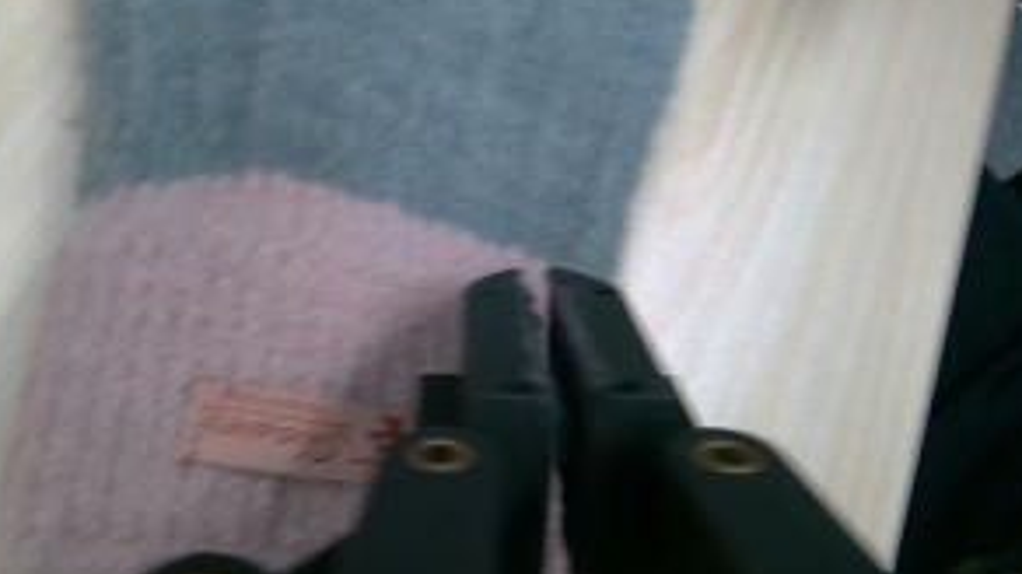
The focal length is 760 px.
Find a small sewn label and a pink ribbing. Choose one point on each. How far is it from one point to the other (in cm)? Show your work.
Small sewn label: at (267, 432), depth ~ 10.9 cm
Pink ribbing: at (288, 376), depth ~ 11.3 cm
Gap across the image ~ 0.8 cm
Depth gap = 11.3 - 10.9 = 0.4 cm
Straight-line distance = sqrt(gap across the image**2 + depth gap**2) = sqrt(0.8**2 + 0.4**2) = 0.9 cm
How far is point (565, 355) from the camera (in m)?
0.091
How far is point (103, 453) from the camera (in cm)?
10.2
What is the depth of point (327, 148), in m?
0.131
